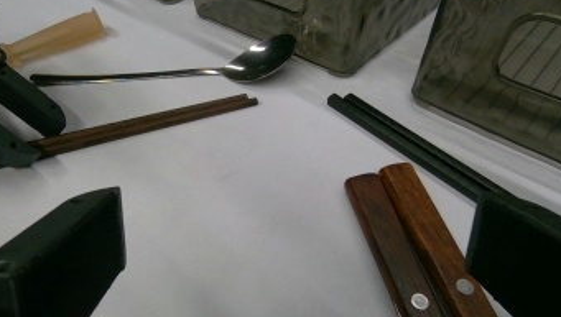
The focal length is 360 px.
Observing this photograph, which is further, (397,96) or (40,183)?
(397,96)

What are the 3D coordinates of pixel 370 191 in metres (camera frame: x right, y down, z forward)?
(0.039, 0.014, 0.157)

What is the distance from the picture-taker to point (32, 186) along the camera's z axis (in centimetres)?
17.6

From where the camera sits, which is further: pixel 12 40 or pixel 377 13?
pixel 12 40

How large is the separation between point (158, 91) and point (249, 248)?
0.13 metres

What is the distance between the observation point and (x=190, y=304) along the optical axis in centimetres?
13.4

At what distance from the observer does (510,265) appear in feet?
0.26

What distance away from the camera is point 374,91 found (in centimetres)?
22.0

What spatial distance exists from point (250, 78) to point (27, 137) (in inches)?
5.41

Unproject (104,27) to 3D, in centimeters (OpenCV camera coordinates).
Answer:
(-14.5, -10.8, 28.9)

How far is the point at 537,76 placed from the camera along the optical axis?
164 millimetres

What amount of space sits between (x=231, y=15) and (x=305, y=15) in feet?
0.23

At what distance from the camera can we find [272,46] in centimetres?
22.3

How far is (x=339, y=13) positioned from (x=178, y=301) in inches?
6.66

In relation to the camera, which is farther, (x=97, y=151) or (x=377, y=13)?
(x=377, y=13)

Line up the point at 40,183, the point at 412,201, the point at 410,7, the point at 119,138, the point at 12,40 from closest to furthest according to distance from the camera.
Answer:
the point at 412,201 < the point at 40,183 < the point at 119,138 < the point at 410,7 < the point at 12,40

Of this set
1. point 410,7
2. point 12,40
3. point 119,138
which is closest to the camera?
point 119,138

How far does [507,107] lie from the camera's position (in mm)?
179

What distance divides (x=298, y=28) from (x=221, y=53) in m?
0.06

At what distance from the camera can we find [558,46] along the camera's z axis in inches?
6.02

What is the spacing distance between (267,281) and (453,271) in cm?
6.9

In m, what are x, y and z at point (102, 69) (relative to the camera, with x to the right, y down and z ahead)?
(-0.125, -0.062, 0.246)

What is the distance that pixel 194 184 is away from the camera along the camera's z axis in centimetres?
17.4
